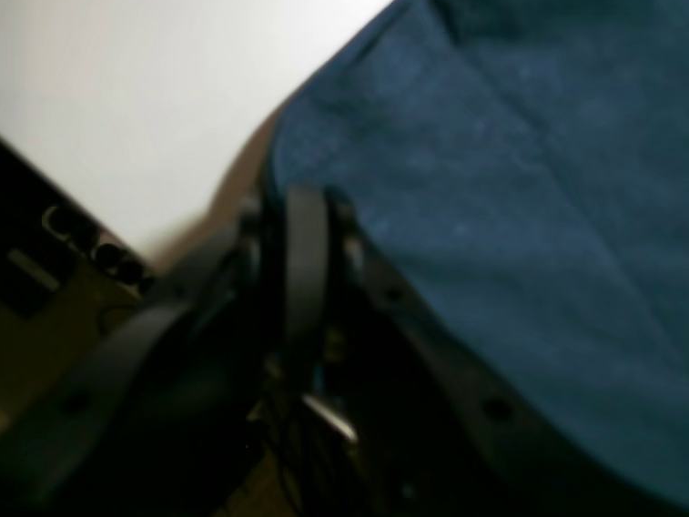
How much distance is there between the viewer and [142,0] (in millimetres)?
113

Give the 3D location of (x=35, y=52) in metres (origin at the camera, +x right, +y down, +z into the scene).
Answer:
(-0.073, -0.049, 0.108)

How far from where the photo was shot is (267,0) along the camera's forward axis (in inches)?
4.79

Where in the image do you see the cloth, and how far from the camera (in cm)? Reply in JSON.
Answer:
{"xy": [603, 187], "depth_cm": 15.3}

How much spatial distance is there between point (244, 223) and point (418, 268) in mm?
53

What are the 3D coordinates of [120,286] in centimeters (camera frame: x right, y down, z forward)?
(-32.0, 4.0, 67.4)

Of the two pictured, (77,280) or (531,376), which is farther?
(77,280)

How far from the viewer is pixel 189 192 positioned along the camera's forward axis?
123 millimetres

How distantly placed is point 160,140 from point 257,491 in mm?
738

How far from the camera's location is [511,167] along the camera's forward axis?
14.4cm

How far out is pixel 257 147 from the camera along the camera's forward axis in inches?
5.01

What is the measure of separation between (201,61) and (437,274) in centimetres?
8.2

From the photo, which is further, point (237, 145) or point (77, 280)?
point (77, 280)

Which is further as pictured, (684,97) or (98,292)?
(98,292)

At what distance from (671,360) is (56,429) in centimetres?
17.1

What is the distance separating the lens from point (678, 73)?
0.162m

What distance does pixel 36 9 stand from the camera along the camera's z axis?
0.106 metres

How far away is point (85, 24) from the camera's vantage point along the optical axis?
11.0cm
